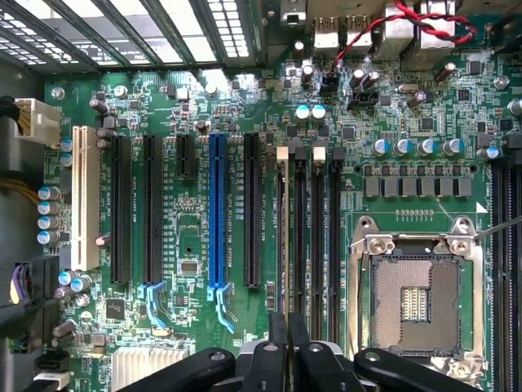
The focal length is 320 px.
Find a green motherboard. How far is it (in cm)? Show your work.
Position in the image: (338, 187)
Endpoints: (99, 221), (490, 219)
Apparent span = sqrt((490 - 99)**2 + (221 - 219)**2) = 391 px
True span ~ 23.7 cm
Distance = focal length * true span / apparent span = 320 * 23.7 / 391 = 19.4 cm
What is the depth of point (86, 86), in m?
0.205
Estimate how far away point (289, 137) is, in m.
0.196
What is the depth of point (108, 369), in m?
0.202
